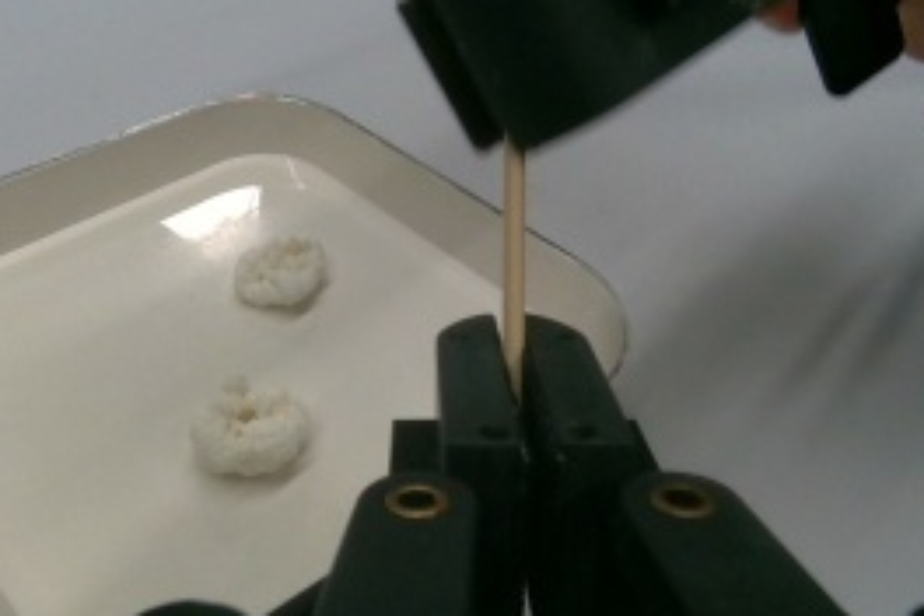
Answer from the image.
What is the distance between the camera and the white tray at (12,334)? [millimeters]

Approx. 182 millimeters.

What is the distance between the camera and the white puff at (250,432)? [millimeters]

Approx. 155 millimeters.

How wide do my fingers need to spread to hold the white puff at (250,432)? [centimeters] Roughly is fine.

Approx. 2 centimeters.

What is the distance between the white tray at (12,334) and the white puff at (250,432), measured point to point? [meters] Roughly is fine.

Approx. 0.07 meters.

